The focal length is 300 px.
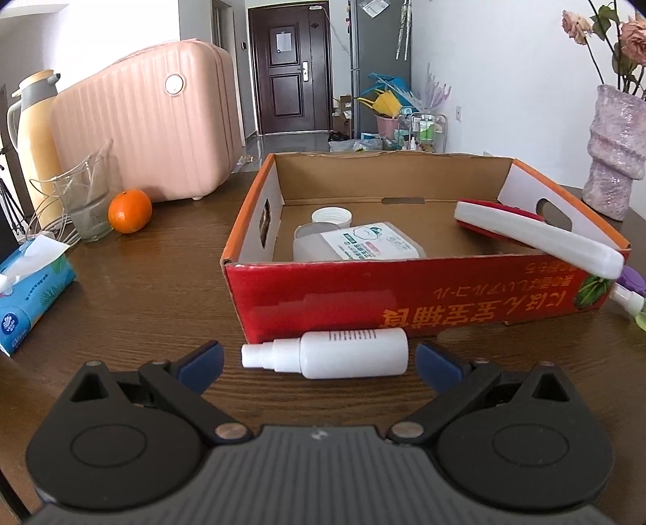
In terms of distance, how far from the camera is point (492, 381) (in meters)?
0.08

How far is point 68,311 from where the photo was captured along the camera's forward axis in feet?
0.75

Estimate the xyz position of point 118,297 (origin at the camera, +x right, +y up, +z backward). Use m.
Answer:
(-0.198, -0.027, -0.248)

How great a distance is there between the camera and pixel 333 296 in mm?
168

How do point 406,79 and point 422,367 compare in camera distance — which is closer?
point 422,367

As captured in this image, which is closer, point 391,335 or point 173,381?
point 173,381

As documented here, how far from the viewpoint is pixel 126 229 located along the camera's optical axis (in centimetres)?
33.4

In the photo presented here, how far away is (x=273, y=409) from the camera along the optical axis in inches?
6.37

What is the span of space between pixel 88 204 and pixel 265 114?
4.54m

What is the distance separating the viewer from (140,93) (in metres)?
0.30

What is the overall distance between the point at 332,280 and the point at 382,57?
9.727 feet

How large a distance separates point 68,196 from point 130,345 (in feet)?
1.00

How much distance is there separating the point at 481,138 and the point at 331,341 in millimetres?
1536

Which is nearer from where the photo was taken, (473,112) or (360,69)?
(473,112)

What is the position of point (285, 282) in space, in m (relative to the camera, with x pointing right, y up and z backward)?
(-0.019, -0.007, -0.160)

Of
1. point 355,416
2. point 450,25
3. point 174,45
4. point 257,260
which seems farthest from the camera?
point 450,25

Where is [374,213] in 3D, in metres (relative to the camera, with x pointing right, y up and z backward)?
(0.064, 0.067, -0.353)

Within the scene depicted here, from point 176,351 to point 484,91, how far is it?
63.98 inches

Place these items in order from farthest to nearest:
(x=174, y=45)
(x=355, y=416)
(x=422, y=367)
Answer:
(x=174, y=45), (x=355, y=416), (x=422, y=367)

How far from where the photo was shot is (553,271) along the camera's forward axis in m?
0.16

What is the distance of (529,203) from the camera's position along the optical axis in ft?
1.01

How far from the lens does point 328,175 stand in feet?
1.16

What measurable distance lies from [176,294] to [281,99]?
4.64 meters
